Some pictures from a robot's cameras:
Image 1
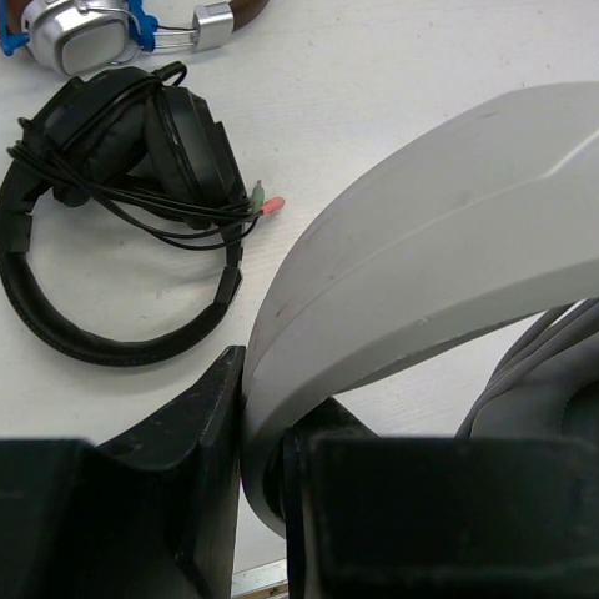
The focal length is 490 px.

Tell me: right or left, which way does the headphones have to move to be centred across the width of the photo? right
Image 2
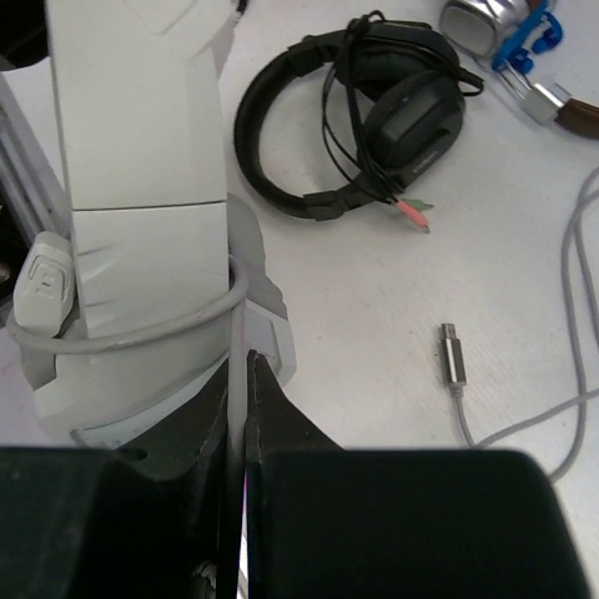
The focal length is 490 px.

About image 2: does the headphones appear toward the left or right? right
